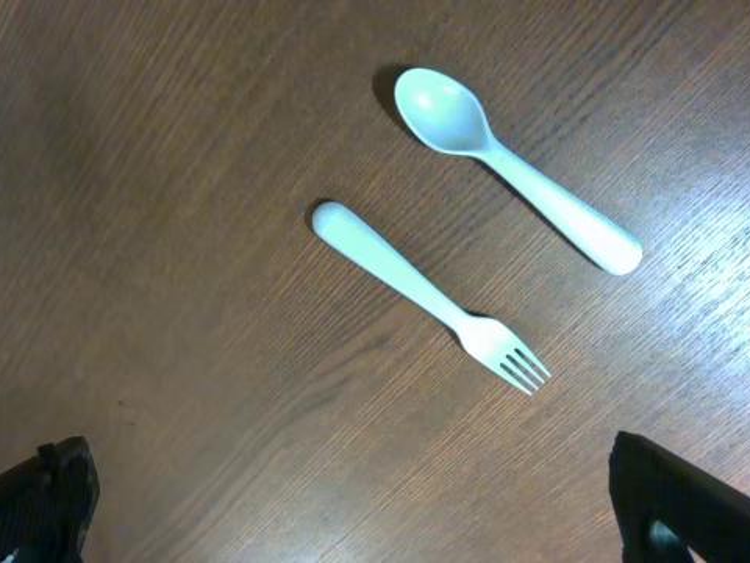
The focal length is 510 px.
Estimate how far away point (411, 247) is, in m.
0.289
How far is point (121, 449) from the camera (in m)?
0.347
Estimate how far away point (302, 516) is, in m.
0.347
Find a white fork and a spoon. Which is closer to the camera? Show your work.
White fork: pixel (488, 338), depth: about 29.2 cm
Spoon: pixel (439, 107), depth: about 25.9 cm
Depths: 25.9 < 29.2
Closer: spoon
